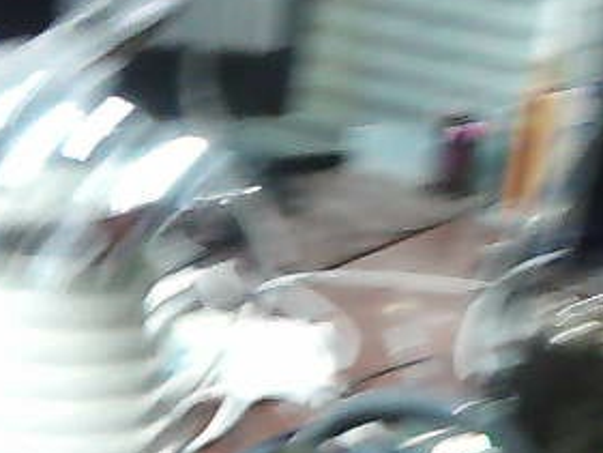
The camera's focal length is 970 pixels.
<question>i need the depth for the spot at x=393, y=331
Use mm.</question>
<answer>996 mm.</answer>
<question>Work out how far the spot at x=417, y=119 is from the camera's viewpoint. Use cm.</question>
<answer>193.7 cm.</answer>
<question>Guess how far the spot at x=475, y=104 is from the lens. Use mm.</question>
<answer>1875 mm.</answer>
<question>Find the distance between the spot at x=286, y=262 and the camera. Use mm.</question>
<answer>1181 mm.</answer>
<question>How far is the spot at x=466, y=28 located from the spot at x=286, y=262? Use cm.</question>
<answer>87.2 cm.</answer>
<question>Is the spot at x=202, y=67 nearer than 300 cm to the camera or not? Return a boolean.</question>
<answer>True</answer>
